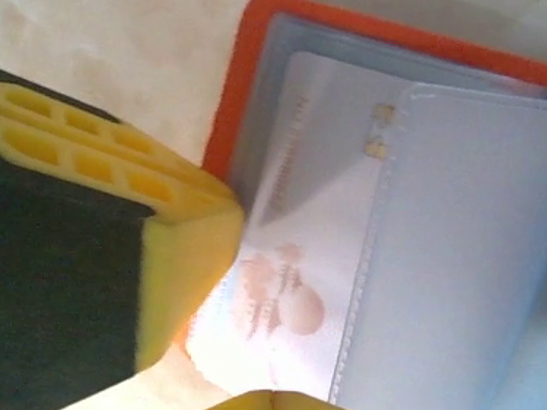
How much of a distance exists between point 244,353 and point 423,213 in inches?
2.74

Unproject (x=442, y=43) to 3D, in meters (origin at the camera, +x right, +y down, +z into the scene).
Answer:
(0.035, -0.033, 0.119)

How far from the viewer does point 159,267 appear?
4.13 inches

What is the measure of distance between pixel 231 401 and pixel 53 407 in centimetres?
4.5

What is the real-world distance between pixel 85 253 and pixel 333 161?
57 mm

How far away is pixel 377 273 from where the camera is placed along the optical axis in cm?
12.5

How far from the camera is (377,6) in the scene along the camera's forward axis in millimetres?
133

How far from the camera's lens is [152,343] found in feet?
0.368

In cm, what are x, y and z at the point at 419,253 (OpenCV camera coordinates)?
(3.0, 1.0, 11.9)

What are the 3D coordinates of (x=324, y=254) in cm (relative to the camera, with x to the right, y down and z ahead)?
(1.2, 1.1, 13.1)

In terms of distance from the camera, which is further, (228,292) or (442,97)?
(228,292)

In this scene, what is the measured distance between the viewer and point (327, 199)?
0.129 m

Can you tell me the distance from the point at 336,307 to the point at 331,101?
46mm

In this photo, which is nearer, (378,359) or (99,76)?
(378,359)

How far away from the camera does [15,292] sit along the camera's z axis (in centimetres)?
9.5

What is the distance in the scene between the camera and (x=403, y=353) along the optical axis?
0.125 m

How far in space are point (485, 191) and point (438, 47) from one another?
3.1cm

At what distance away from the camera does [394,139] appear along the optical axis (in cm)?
11.8

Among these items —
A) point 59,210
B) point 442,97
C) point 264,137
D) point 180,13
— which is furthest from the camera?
point 180,13

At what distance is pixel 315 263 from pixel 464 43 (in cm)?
5.8

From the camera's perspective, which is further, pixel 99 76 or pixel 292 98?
pixel 99 76

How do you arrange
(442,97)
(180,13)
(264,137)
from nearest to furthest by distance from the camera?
(442,97)
(264,137)
(180,13)

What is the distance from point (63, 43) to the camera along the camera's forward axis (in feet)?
0.584
